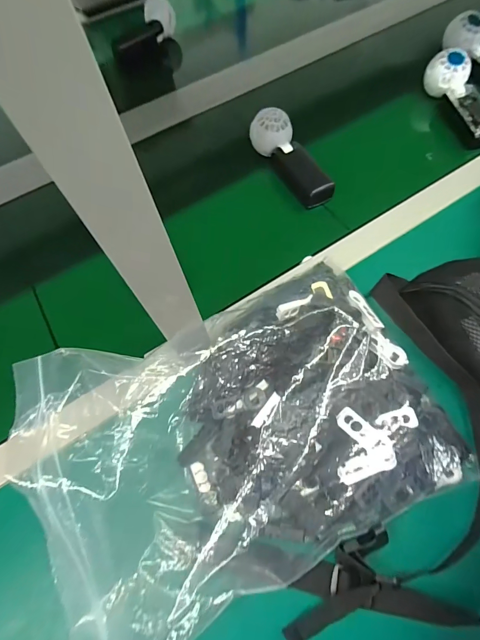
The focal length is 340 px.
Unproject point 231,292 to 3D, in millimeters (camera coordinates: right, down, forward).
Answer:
(-13, -44, 531)

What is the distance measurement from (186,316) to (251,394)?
0.350ft

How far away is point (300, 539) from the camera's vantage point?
0.974 feet

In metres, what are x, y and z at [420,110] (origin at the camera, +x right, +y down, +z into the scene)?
(0.321, -0.372, 0.592)

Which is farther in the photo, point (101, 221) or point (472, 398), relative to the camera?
point (472, 398)

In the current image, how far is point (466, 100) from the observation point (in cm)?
51.6

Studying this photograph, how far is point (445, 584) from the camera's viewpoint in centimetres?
29.0

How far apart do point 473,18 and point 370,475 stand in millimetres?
772

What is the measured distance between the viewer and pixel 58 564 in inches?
10.18

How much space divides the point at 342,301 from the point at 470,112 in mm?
404

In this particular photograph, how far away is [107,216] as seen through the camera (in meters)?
0.178

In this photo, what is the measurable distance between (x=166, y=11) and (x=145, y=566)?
2.916 ft

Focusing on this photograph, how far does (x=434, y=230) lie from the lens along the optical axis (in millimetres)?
445

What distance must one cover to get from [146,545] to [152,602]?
0.041 meters

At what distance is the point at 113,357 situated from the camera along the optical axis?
1.058 ft

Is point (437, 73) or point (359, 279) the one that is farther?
point (437, 73)

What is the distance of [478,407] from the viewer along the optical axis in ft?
1.049

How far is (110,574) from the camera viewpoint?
11.05 inches

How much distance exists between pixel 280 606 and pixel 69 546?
0.654ft

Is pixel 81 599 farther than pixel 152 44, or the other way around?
pixel 152 44

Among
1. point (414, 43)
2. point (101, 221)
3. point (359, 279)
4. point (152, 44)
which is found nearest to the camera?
point (101, 221)

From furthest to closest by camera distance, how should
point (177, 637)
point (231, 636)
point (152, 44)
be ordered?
point (152, 44), point (231, 636), point (177, 637)

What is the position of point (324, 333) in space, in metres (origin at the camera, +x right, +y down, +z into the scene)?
(0.086, 0.013, 0.338)
